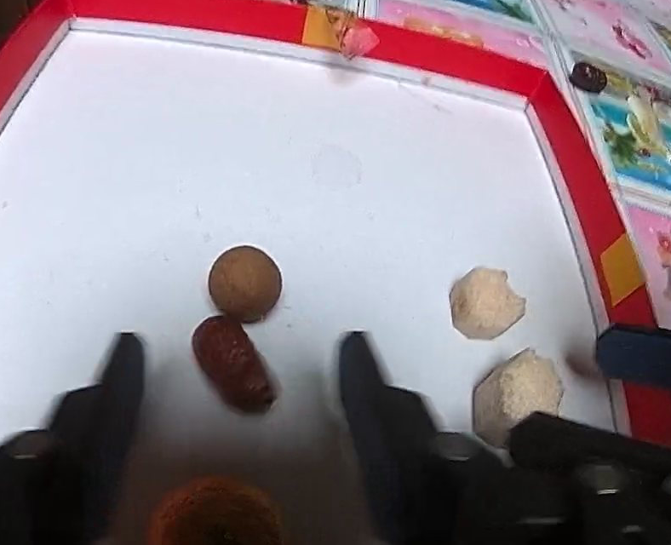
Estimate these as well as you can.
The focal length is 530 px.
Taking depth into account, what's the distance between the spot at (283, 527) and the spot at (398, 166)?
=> 14.8 centimetres
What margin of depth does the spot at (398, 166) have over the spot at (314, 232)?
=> 3.1 centimetres
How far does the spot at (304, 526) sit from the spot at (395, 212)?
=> 11.9 centimetres
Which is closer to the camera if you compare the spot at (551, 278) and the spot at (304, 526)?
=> the spot at (304, 526)
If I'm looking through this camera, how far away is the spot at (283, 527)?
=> 12.9 centimetres
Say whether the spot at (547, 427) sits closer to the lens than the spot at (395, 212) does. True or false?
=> true
